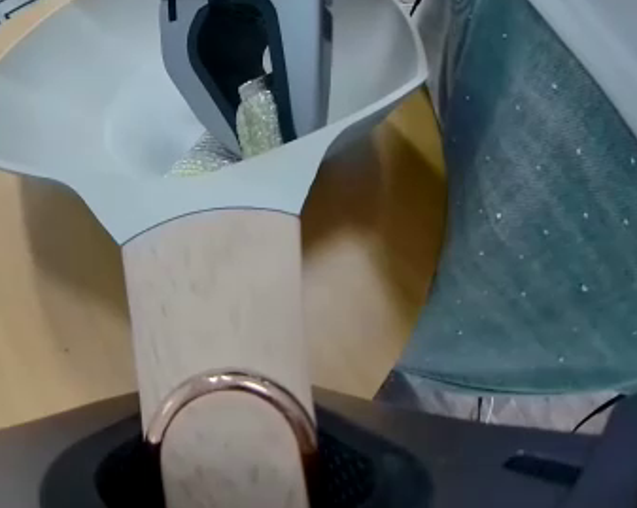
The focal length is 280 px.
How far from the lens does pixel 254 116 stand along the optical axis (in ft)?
0.408

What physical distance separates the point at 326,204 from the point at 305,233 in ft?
0.089

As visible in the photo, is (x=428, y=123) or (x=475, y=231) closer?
(x=475, y=231)

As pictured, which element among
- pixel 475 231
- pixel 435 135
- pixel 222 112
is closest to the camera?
pixel 222 112

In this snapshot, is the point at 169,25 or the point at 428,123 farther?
the point at 428,123

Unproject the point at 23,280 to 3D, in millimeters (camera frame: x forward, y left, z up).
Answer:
(130, 201, -22)

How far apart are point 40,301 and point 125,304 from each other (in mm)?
68

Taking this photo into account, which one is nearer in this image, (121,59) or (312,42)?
(312,42)

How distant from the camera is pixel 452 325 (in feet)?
0.615

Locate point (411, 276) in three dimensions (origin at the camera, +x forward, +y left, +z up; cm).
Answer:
(19.1, -6.0, -1.5)

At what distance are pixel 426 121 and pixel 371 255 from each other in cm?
14.9

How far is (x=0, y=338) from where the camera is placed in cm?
11.2

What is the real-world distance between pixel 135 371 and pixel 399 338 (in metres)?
0.156

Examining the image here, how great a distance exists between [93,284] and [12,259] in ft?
0.274

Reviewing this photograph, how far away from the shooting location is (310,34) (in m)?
0.115

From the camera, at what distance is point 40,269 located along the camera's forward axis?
13.6 centimetres

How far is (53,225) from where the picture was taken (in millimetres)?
149

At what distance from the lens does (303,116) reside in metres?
0.138

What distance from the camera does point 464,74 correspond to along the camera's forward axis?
0.164 m

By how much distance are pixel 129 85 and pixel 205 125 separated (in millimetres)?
140

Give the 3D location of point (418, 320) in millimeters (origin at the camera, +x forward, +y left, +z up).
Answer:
(183, -64, -41)

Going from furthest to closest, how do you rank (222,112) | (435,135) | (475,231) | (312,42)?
(435,135) → (475,231) → (222,112) → (312,42)

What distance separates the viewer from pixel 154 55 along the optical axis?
0.212m
